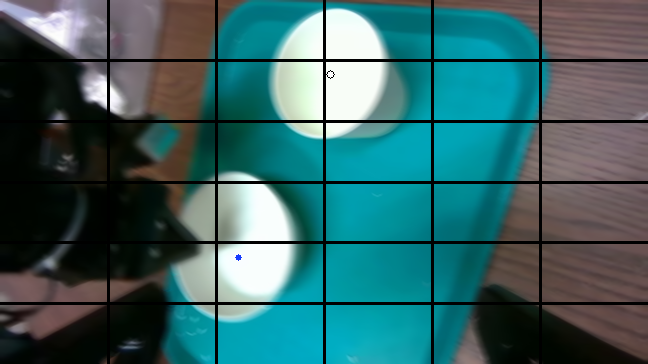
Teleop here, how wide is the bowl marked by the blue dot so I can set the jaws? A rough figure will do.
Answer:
12 cm
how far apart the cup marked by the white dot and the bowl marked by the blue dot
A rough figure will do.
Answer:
20 cm
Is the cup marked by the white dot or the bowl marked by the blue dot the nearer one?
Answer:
The cup
